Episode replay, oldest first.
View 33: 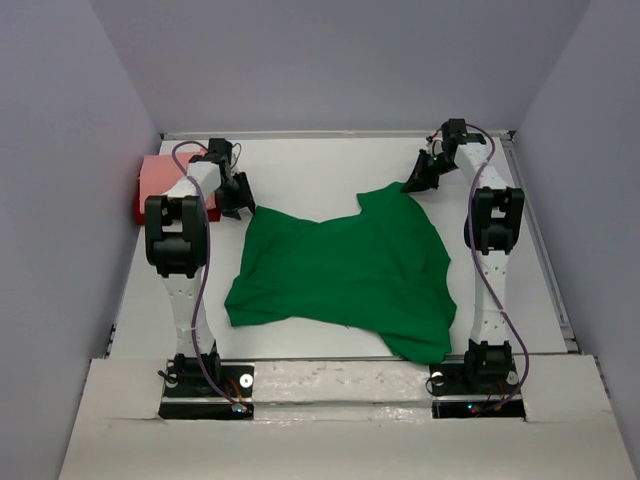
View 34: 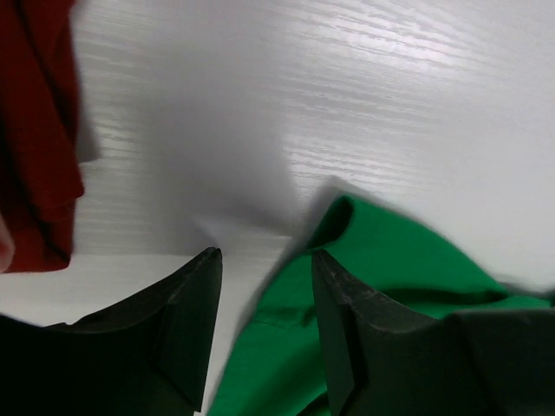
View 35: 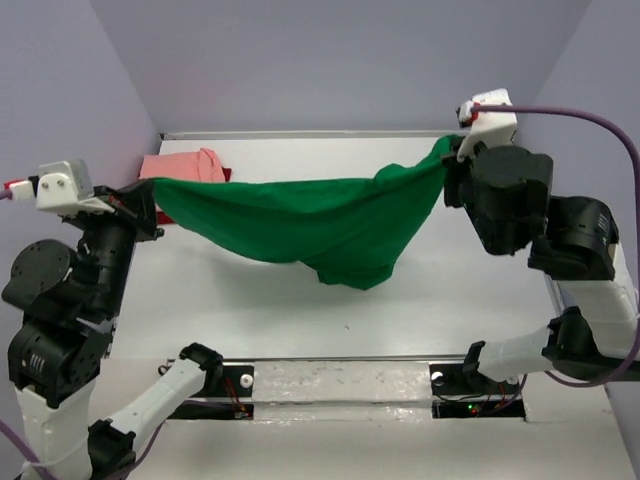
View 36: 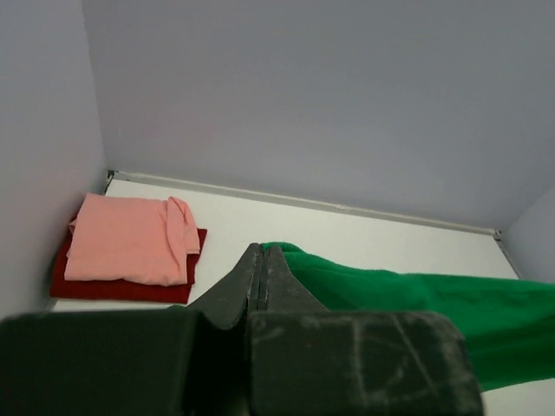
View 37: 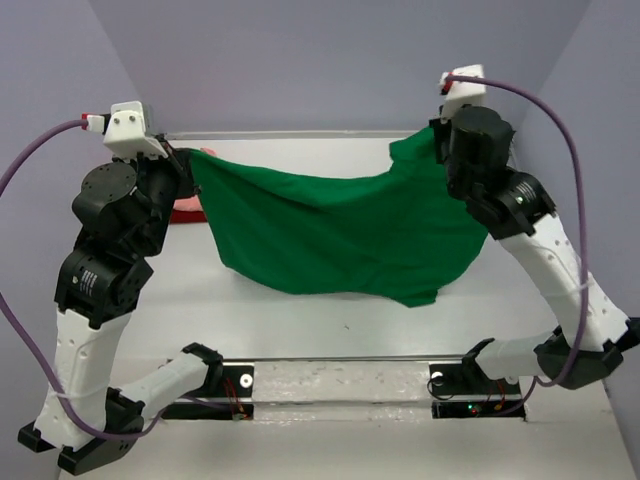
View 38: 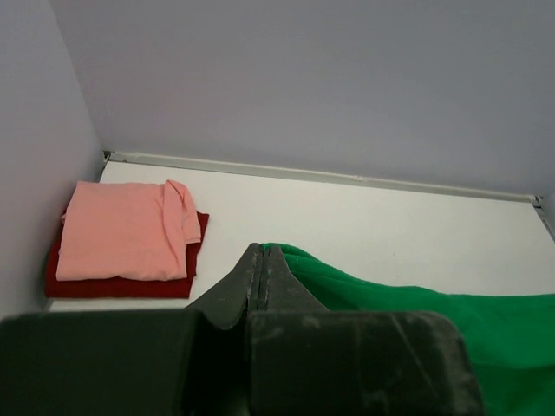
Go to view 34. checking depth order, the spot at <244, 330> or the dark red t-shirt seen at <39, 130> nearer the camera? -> the dark red t-shirt seen at <39, 130>
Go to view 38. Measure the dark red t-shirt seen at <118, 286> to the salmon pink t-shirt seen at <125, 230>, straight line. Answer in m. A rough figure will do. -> 0.10 m
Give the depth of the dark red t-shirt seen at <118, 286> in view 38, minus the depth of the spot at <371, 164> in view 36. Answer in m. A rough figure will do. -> -0.29 m
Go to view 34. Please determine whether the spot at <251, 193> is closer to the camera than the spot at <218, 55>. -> no
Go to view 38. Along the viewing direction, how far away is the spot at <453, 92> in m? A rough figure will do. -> 0.68 m
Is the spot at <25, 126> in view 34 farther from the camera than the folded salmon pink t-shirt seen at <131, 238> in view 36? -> no
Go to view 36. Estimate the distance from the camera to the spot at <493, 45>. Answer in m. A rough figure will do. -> 0.66 m
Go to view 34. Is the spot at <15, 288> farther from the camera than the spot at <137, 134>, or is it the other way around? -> the spot at <15, 288>
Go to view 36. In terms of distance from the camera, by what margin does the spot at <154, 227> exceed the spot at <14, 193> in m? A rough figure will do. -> 0.22 m
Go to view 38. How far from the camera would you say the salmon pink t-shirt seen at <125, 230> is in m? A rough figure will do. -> 0.61 m
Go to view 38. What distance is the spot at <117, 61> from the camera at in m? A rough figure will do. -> 0.62 m
